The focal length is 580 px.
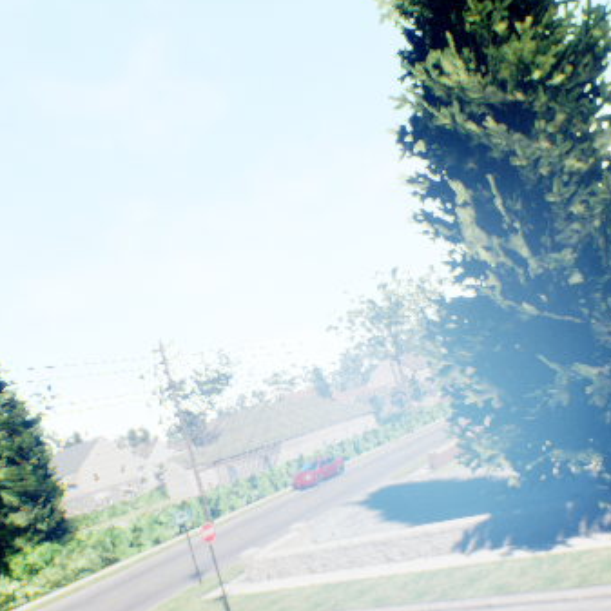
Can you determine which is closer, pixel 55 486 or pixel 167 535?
pixel 167 535

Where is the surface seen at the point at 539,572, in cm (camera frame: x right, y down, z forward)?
(442, 506, 1030)

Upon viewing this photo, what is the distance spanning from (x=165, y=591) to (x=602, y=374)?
639 inches

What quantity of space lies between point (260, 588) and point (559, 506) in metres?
8.53

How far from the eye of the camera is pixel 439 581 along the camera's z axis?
11.5 m

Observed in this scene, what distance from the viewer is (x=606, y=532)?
11.3m

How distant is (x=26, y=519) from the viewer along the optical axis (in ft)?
127

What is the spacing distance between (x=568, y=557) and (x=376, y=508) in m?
13.0

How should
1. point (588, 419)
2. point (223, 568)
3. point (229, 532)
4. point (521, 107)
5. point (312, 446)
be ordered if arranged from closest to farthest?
point (588, 419) → point (521, 107) → point (223, 568) → point (229, 532) → point (312, 446)

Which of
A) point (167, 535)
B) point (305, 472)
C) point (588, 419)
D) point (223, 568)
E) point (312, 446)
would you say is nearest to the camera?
point (588, 419)

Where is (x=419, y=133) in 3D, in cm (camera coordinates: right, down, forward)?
(268, -391, 1389)

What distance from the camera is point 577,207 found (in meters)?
11.3

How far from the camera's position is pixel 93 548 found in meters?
30.2

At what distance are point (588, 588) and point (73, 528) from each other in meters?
39.3

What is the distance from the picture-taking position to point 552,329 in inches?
468

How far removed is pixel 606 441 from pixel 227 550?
58.8 feet

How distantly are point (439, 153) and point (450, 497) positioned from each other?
41.9 feet

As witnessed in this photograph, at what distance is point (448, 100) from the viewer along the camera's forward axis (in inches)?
500

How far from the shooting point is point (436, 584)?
37.3ft

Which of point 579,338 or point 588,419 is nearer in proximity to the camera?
point 588,419

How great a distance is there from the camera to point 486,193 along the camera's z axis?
483 inches

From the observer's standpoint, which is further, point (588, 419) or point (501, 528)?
point (501, 528)

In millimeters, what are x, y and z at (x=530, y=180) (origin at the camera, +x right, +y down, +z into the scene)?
(4539, -2452, 11822)
